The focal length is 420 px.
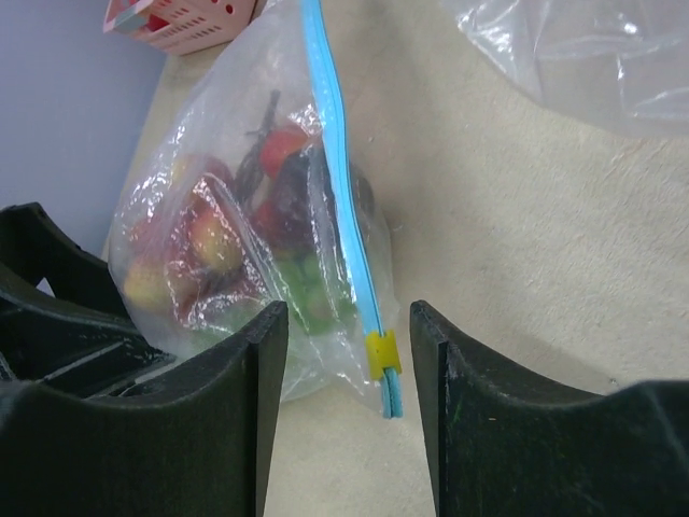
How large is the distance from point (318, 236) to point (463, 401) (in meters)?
0.102

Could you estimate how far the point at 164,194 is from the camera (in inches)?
8.05

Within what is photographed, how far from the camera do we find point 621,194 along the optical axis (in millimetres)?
147

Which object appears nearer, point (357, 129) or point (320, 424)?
point (320, 424)

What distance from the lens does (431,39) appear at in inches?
8.94

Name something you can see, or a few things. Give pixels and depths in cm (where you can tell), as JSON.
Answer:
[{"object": "zip-top bag", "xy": [206, 141]}, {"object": "yellow slider", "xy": [381, 353], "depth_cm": 14.1}]

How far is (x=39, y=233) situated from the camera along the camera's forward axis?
0.274 meters

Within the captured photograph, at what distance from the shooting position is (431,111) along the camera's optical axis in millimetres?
218

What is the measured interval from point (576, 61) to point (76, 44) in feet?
2.003

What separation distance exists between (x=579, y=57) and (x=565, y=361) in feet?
0.392

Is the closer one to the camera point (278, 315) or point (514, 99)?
point (278, 315)

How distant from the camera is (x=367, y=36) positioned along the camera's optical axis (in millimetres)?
268

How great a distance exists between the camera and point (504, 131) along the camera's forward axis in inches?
7.30

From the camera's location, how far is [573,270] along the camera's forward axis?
0.154m

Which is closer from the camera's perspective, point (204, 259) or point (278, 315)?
point (278, 315)

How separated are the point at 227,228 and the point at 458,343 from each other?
0.383 feet

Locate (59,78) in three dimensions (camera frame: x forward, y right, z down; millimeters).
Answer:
(538, -376, -240)

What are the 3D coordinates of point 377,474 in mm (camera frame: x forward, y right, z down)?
(199, 12, 99)
